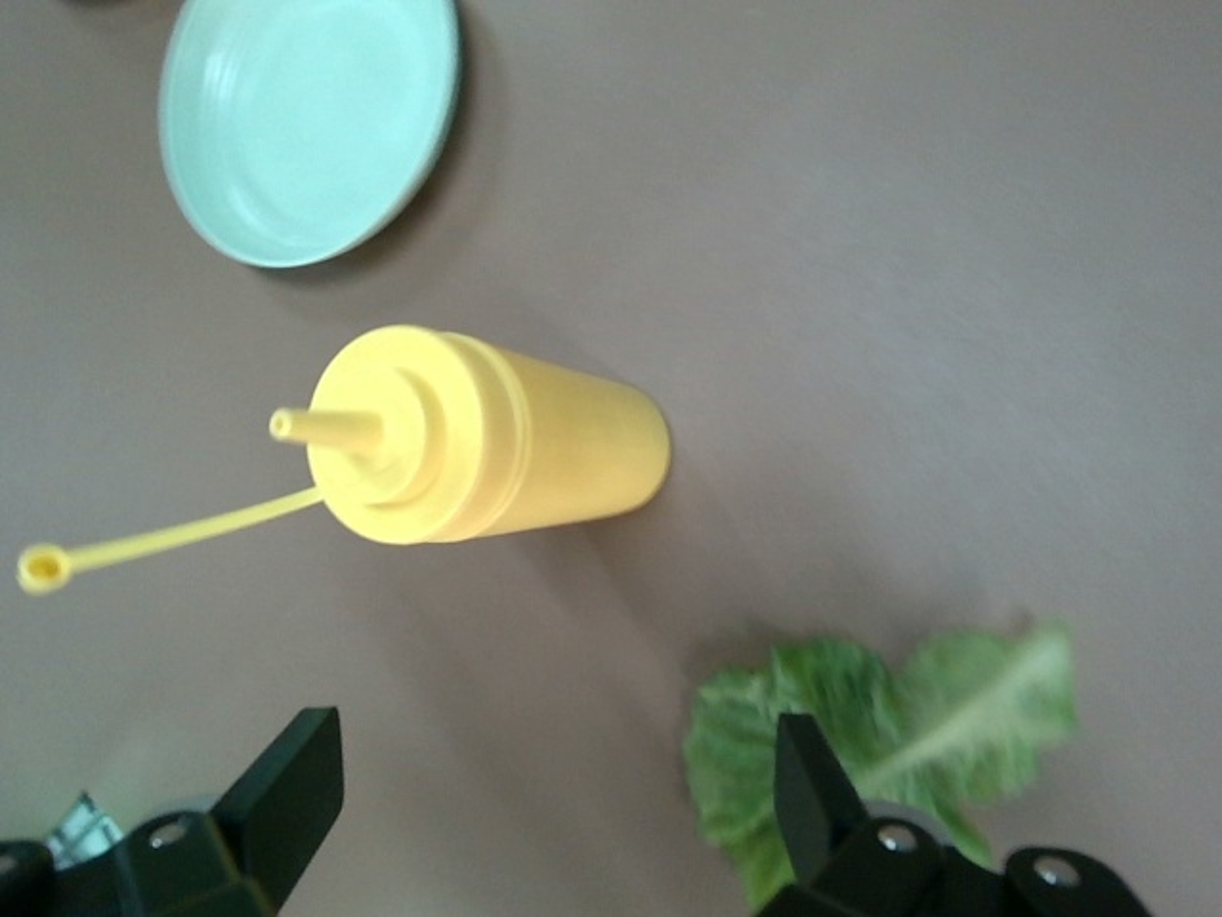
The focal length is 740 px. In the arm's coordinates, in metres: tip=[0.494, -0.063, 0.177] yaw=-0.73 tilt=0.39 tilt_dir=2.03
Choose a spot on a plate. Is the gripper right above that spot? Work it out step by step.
Plate: at (302, 109)
Spot straight below the gripper: (733, 601)
Offset right in the image ≈ -0.242 m
Offset up in the image ≈ 0.270 m
Image right, in the arm's axes = (cos(yaw), sin(yaw)) = (cos(-0.73), sin(-0.73)) = (0.745, -0.667)
Image up, in the arm's axes = (-sin(yaw), cos(yaw)) = (0.667, 0.745)
Move = offset right × image right + offset up × image up = -0.242 × (0.745, -0.667) + 0.270 × (0.667, 0.745) = (0.000, 0.363) m
New position = tip + move = (0.494, -0.063) + (0.000, 0.363) = (0.494, 0.300) m
Length of the move = √(0.000² + 0.363²) = 0.363 m
Lined up (within 0.02 m)? 0.363 ≥ 0.02, so no
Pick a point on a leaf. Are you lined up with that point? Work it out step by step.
Leaf: at (940, 736)
Spot straight below the gripper: (733, 601)
Offset right in the image ≈ 0.084 m
Offset up in the image ≈ -0.044 m
Image right, in the arm's axes = (cos(yaw), sin(yaw)) = (cos(-0.73), sin(-0.73)) = (0.745, -0.667)
Image up, in the arm's axes = (-sin(yaw), cos(yaw)) = (0.667, 0.745)
Move = offset right × image right + offset up × image up = 0.084 × (0.745, -0.667) + (-0.044) × (0.667, 0.745) = (0.033, -0.089) m
New position = tip + move = (0.494, -0.063) + (0.033, -0.089) = (0.527, -0.152) m
Length of the move = √(0.033² + (-0.089)²) = 0.095 m
Lined up (within 0.02 m)? 0.095 ≥ 0.02, so no
